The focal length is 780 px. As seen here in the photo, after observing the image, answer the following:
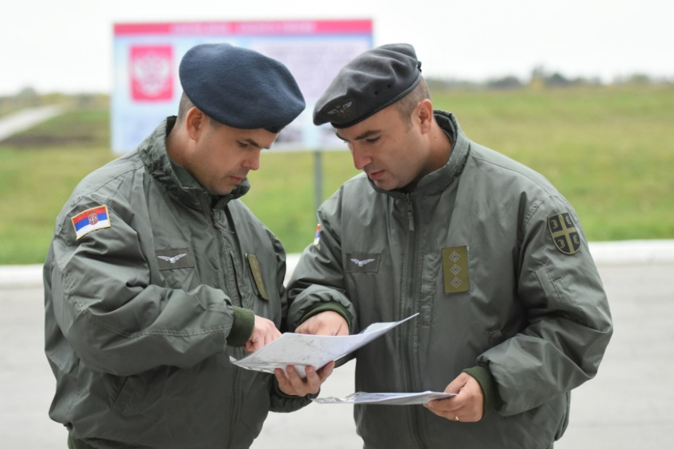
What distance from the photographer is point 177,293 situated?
2.01 m

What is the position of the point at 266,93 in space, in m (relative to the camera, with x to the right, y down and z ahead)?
(-0.20, -0.37, 2.19)

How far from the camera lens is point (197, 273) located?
221 cm

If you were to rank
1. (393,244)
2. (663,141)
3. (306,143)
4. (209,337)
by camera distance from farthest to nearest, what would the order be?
(663,141)
(306,143)
(393,244)
(209,337)

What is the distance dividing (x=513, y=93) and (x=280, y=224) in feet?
28.7

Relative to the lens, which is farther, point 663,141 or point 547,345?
point 663,141

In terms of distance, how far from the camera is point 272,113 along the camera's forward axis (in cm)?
219

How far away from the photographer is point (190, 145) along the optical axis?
2283mm

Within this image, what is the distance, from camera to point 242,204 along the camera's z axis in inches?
103

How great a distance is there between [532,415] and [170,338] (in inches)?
42.3

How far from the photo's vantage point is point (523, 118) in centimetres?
1530

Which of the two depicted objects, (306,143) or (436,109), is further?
(306,143)

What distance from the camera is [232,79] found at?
7.17ft

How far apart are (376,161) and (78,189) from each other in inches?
33.9

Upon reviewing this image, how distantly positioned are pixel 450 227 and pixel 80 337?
1.07 m

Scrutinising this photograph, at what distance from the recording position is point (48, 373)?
5281 millimetres

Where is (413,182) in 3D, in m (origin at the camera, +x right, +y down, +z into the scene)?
(0.24, -0.13, 2.45)

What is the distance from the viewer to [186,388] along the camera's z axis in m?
2.16

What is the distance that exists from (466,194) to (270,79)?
0.66 meters

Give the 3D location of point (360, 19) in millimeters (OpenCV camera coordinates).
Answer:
(210, -1843, 7055)

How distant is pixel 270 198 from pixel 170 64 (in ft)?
14.8

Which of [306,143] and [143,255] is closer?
[143,255]

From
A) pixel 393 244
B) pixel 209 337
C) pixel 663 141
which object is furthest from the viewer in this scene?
pixel 663 141
